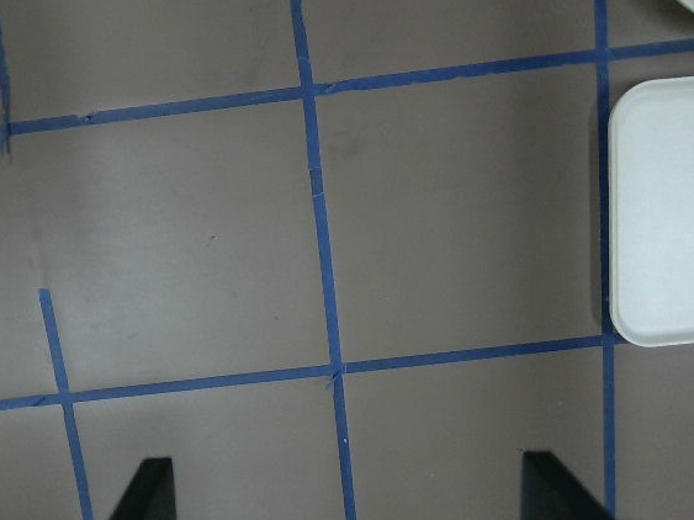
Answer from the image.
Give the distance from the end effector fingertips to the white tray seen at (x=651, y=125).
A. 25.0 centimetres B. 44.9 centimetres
B. 44.9 centimetres

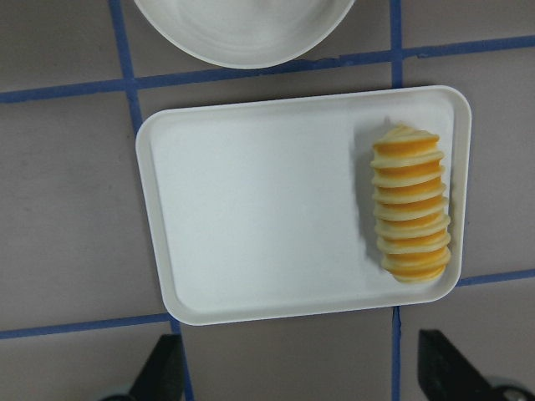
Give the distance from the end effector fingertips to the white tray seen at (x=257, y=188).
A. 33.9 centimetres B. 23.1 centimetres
B. 23.1 centimetres

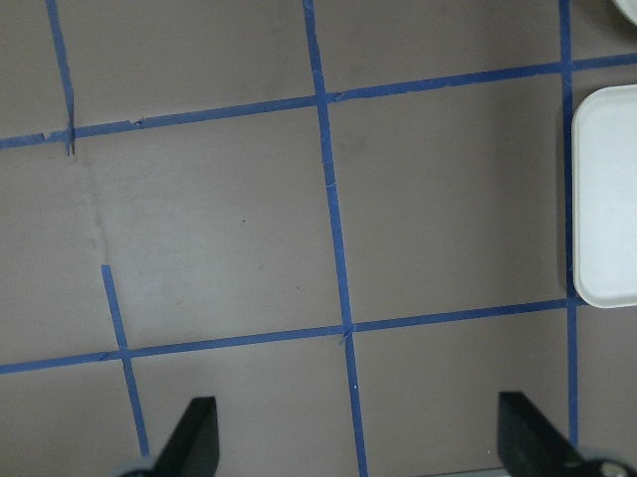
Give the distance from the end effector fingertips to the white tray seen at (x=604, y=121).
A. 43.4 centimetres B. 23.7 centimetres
A. 43.4 centimetres

